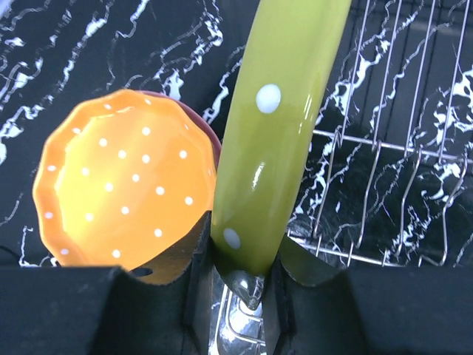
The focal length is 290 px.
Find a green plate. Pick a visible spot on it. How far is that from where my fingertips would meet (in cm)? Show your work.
Where the fingertips would meet: at (235, 218), depth ≈ 14.9 cm
Green plate: at (294, 35), depth ≈ 7.6 cm
Forward = object depth - fingertip depth = 7.6 - 14.9 = -7.3 cm
Right of the fingertips ≈ 1.6 cm
Down from the fingertips ≈ -5.8 cm
Straight-line distance = sqrt(forward^2 + right^2 + down^2) = sqrt((-7.3)^2 + 1.6^2 + (-5.8)^2) = 9.5 cm
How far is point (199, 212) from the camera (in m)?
0.27
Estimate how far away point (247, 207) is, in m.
0.09
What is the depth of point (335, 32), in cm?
7.6
